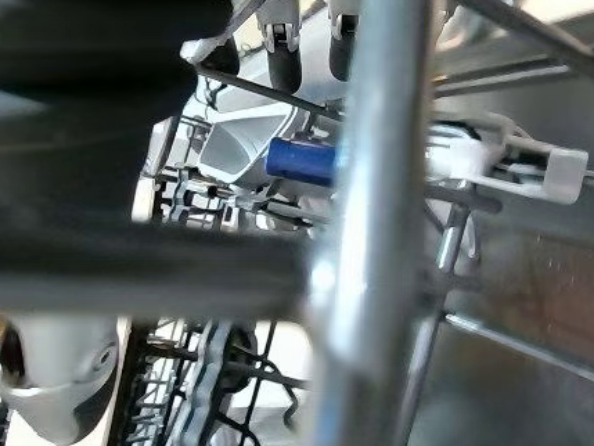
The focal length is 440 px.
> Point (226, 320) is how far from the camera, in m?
about 0.065 m
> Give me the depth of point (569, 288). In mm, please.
about 243 mm
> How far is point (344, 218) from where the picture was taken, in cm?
about 4.9 cm
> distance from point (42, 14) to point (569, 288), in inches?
about 10.5 in
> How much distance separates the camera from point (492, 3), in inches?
about 3.3 in
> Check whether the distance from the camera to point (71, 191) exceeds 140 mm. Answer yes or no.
no
